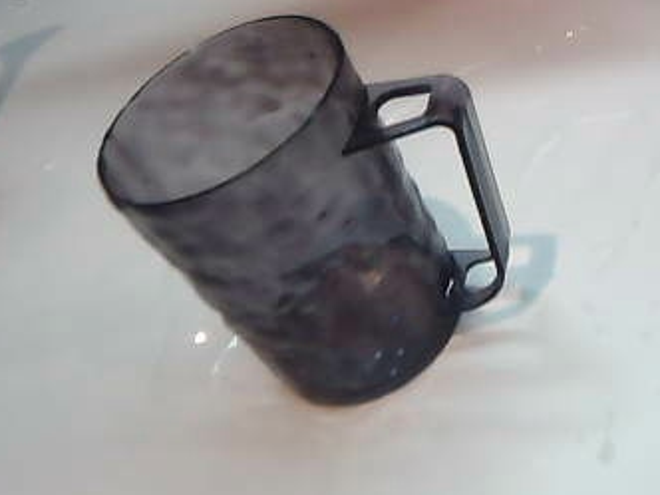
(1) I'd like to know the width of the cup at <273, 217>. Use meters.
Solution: 0.114 m.
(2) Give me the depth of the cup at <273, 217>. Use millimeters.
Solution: 235 mm.
